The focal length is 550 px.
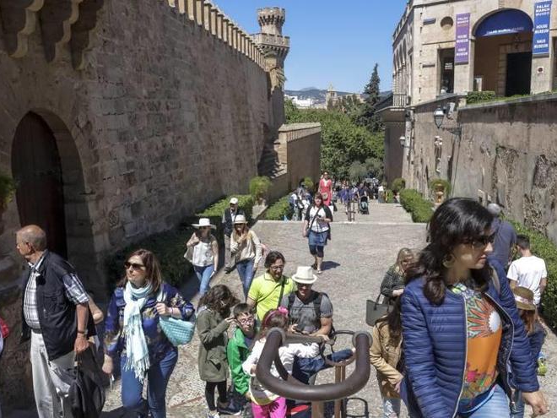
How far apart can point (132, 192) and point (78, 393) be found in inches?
220

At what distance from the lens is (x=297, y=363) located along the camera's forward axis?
3660 mm

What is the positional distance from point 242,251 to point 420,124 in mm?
19361

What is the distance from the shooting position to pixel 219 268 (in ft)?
32.7

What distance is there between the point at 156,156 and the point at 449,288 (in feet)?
27.2

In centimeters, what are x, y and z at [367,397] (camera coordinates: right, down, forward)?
(81, 172, 503)

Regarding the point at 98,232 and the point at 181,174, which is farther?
the point at 181,174

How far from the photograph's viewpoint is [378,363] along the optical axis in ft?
10.8

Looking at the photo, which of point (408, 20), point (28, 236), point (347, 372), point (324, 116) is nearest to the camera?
point (28, 236)

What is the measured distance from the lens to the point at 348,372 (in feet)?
15.2

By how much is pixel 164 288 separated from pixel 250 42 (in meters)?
19.1

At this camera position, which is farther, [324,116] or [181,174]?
[324,116]

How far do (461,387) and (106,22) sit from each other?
24.9 ft

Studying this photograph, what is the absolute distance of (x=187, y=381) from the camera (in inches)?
214

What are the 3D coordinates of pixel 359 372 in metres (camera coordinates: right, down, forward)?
(0.26, 0.53, 1.80)

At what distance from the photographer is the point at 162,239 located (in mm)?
9354

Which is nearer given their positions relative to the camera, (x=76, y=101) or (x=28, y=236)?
(x=28, y=236)

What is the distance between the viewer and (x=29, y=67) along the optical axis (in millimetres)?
5921

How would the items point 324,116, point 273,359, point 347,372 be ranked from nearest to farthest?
point 273,359
point 347,372
point 324,116

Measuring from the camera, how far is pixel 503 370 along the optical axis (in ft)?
8.36

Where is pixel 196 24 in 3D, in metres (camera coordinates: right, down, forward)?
(-2.01, -4.50, 13.25)

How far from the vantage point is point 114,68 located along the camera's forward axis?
8.28m

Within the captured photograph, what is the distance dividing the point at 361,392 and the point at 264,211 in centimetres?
1248
